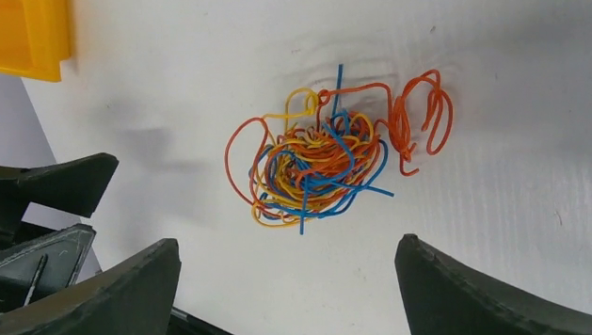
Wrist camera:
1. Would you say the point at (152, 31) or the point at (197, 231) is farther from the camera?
The point at (197, 231)
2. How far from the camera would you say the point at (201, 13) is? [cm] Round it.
30 cm
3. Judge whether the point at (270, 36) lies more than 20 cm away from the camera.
Yes
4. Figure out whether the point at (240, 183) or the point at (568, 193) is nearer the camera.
The point at (568, 193)
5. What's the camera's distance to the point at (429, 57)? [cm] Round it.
20 cm
